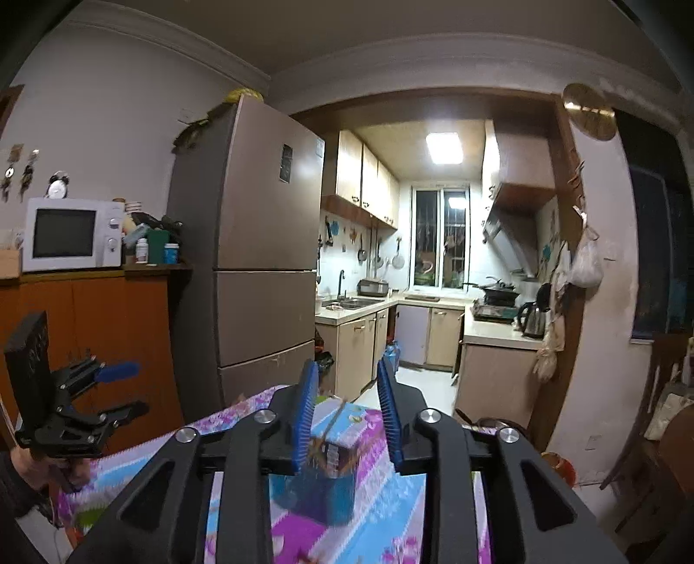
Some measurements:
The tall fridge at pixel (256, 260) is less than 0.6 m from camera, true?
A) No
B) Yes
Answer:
A
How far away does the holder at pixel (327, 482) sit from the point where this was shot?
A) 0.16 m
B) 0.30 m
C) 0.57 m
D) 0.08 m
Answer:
B
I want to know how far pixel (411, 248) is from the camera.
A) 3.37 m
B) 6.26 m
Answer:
A
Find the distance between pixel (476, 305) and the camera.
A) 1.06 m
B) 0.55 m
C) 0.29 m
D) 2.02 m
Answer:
D
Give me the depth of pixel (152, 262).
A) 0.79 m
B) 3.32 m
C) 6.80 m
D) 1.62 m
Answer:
A
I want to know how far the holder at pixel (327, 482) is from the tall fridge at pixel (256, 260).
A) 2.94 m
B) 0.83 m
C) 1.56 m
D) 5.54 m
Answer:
B
